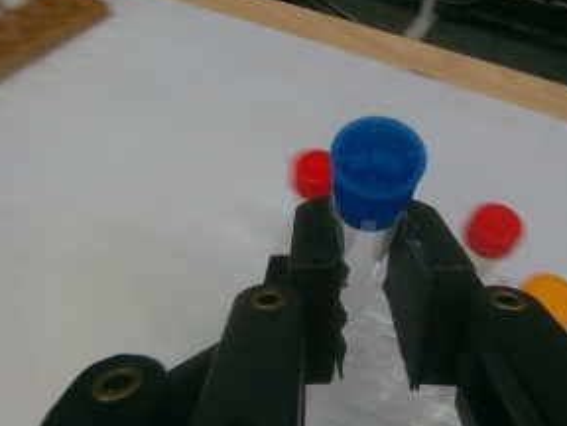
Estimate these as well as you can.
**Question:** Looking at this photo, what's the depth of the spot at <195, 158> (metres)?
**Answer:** About 0.351 m.

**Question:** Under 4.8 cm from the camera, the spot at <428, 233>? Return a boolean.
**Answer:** False

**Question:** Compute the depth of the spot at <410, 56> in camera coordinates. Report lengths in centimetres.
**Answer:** Roughly 48.0 cm from the viewpoint.

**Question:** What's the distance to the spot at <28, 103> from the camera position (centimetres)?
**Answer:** About 39.0 cm.

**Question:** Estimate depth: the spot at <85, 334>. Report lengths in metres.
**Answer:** It's about 0.262 m away.

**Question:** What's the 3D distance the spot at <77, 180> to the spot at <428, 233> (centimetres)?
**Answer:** About 31.5 cm, straight-line.

